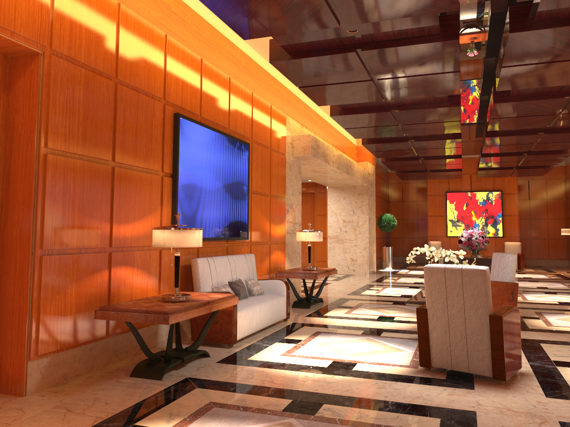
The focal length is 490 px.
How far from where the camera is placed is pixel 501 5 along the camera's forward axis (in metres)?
6.34

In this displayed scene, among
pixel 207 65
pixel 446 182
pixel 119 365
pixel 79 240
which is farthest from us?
pixel 446 182

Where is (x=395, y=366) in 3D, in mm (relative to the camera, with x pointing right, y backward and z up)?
(1028, -4589, -1605)

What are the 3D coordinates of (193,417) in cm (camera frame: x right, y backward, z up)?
(-61, -328, -149)

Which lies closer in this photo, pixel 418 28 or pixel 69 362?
pixel 69 362

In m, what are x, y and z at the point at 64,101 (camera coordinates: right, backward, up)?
(-1.81, -4.05, 0.76)

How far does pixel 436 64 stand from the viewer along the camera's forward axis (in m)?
5.99

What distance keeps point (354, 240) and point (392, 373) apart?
11.1 m

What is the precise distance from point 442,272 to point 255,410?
77.0 inches

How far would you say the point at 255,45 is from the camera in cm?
776

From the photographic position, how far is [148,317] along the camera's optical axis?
155 inches

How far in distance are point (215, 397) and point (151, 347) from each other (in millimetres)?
1747

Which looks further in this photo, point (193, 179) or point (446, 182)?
point (446, 182)

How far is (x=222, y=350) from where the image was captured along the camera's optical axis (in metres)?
5.16

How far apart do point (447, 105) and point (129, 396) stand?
6.45 m

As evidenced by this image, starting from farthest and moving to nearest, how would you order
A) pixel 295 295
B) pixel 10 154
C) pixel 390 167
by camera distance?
1. pixel 390 167
2. pixel 295 295
3. pixel 10 154

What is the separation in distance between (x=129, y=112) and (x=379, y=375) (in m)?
3.39

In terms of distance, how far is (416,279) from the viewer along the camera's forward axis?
13.5 meters

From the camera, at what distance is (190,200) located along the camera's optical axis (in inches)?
228

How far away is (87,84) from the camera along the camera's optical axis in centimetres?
430

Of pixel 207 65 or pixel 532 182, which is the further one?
pixel 532 182

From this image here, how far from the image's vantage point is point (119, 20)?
4.74 m

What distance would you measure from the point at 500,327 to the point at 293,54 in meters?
3.69
